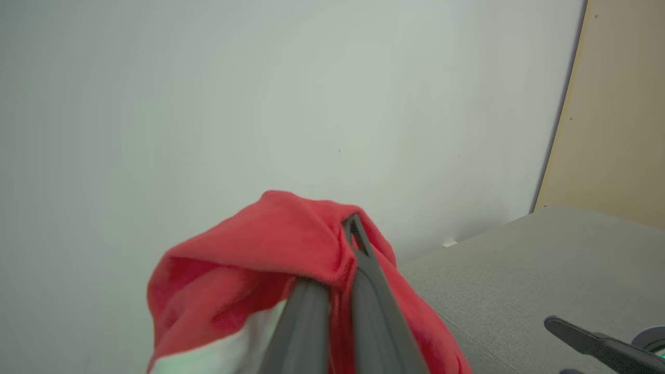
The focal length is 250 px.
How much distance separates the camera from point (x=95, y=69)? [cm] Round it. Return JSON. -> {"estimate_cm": 39}
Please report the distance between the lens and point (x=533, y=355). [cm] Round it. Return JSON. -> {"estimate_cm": 40}
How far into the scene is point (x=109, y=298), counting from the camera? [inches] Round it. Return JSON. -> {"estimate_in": 19}
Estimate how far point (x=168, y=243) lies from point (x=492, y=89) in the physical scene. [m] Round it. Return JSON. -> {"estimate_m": 1.18}
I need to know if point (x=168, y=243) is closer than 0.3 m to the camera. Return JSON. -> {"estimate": false}
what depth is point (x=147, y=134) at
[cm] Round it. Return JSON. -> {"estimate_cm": 46}
